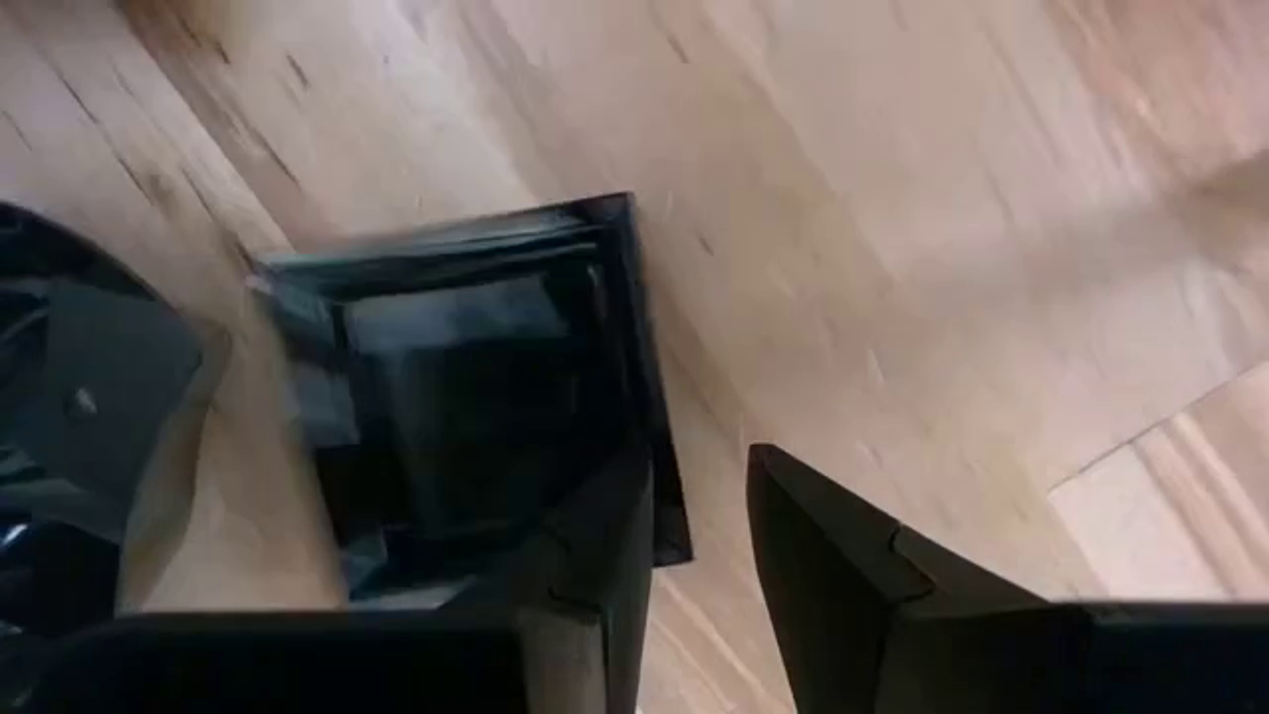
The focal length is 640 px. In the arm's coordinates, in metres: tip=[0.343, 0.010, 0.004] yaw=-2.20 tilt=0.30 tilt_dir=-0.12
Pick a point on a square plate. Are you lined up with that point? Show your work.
Square plate: at (476, 377)
Where the gripper would land: (707, 450)
Offset right in the picture ~ -0.044 m
Offset up in the picture ~ 0.013 m
Picture right, in the arm's axes = (cos(yaw), sin(yaw)) = (cos(-2.20), sin(-2.20)) = (-0.589, -0.808)
Picture up, in the arm's axes = (-sin(yaw), cos(yaw)) = (0.808, -0.589)
Move = offset right * picture right + offset up * picture up = -0.044 * (-0.589, -0.808) + 0.013 * (0.808, -0.589) = (0.036, 0.028) m
Goal = tip + move = (0.343, 0.010) + (0.036, 0.028) = (0.379, 0.038) m
Length of the move = sqrt(0.036**2 + 0.028**2) = 0.046 m
Lined up (within 0.02 m)? 0.046 >= 0.02, so no
